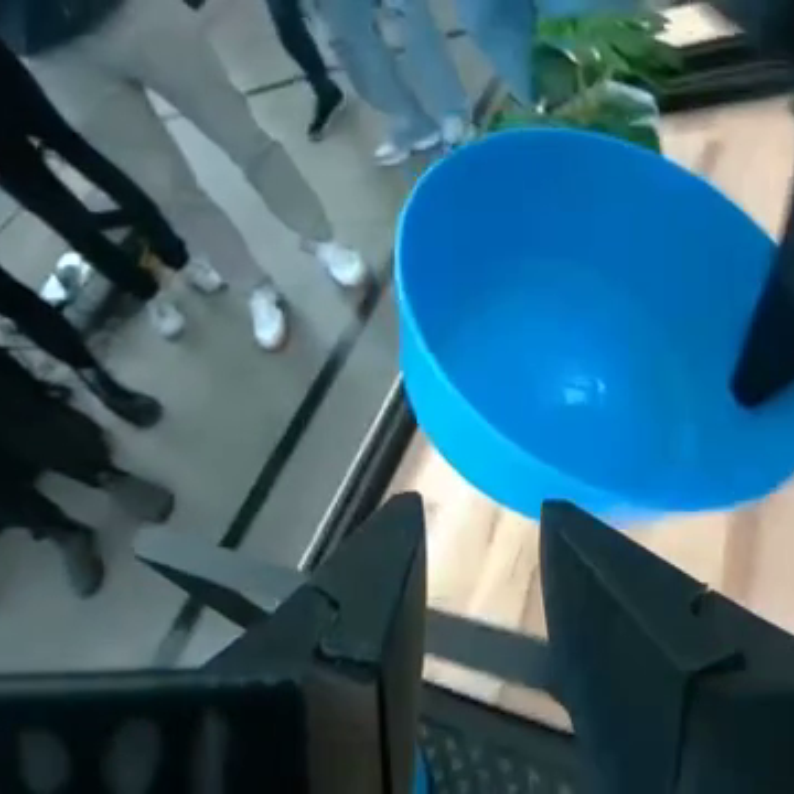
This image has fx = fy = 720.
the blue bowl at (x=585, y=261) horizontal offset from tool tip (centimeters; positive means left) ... -4.2
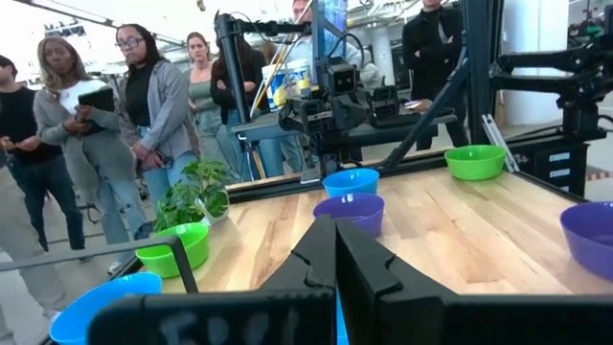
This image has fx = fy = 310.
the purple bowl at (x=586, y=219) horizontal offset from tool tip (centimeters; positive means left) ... -34.0
